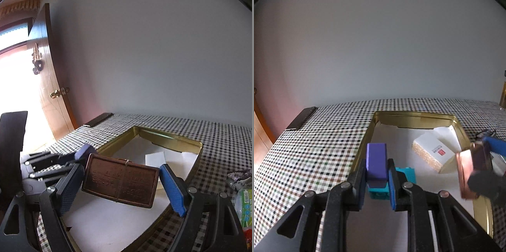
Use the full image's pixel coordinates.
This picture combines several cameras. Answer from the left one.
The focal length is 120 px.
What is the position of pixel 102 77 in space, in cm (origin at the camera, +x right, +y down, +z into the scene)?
(-12.5, -27.4, 61.6)

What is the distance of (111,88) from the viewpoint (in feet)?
2.020

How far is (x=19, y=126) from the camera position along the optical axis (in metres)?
0.069

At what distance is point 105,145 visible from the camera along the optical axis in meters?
0.275

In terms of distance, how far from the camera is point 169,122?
16.63 inches

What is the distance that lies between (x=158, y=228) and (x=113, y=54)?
2.099ft

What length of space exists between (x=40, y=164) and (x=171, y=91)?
46.7cm

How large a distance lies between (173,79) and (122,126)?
276 millimetres

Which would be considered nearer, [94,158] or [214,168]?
[94,158]

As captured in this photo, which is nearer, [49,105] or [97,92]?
[97,92]

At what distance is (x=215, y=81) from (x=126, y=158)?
0.388 meters

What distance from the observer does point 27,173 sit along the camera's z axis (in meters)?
0.097

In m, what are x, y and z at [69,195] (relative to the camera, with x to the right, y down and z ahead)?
(-0.043, 0.052, 0.071)

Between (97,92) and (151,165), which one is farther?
(97,92)

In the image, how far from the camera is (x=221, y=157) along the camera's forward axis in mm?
206

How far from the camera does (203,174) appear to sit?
18.7 centimetres

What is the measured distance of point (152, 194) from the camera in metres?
0.094
